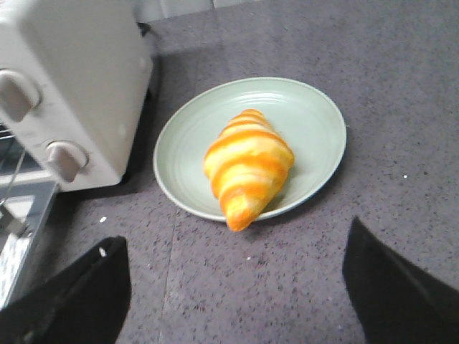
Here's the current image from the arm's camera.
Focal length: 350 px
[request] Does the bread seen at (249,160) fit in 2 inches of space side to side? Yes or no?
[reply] No.
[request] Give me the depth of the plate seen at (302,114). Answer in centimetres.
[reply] 38.8
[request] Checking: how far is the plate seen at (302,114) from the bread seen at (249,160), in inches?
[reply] 4.8
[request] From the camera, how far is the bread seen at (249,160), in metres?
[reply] 0.297
